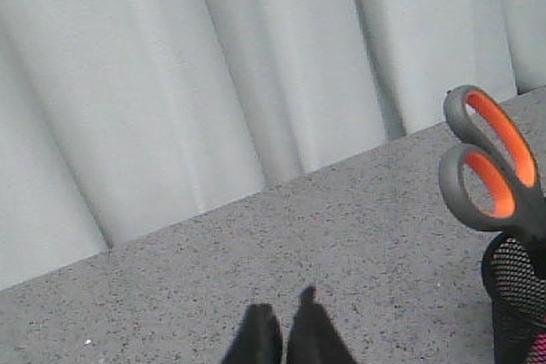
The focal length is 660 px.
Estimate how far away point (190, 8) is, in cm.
52.1
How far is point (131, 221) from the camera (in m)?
0.628
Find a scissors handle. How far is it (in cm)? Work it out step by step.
Location: (514, 216)
Edge pixels: (442, 159), (533, 237)
Size in pixels = sqrt((533 - 442)**2 + (237 - 159)**2) = 120 px
Actual size ~ 5.9 cm
Depth = focal length * actual size / size in pixels = 660 * 5.9 / 120 = 32.5 cm
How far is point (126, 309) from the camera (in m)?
0.530
